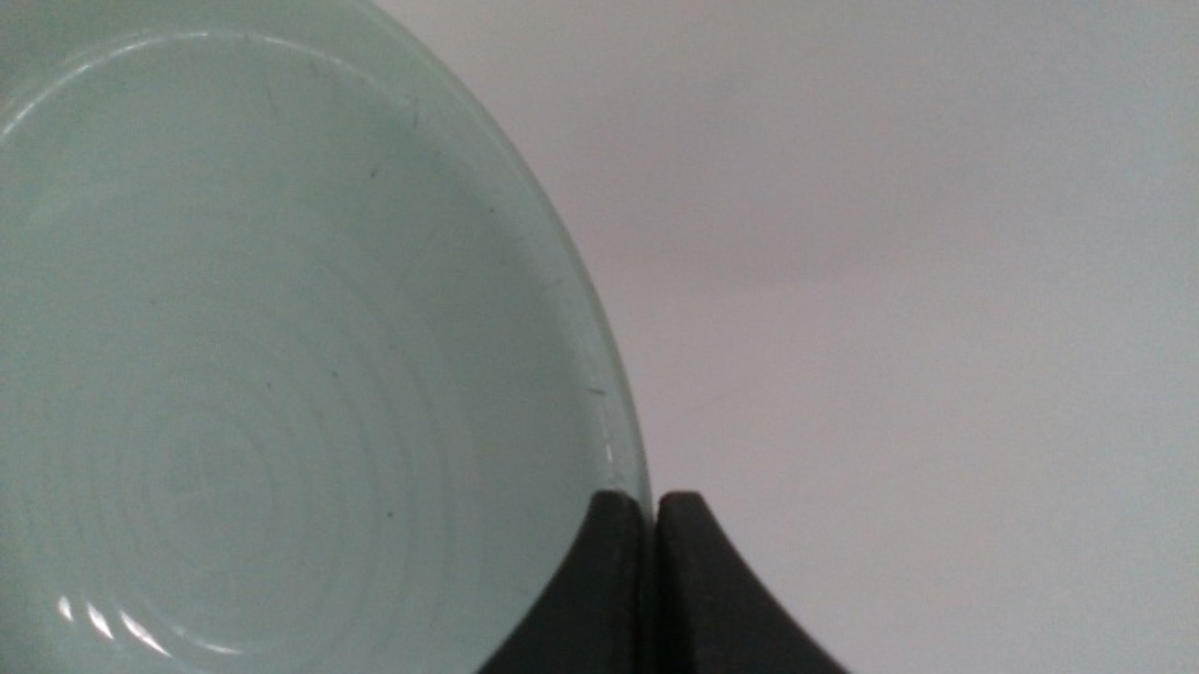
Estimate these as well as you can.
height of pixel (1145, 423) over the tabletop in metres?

Its height is 0.00 m.

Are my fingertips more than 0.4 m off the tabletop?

no

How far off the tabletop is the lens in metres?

The camera is at 0.29 m.

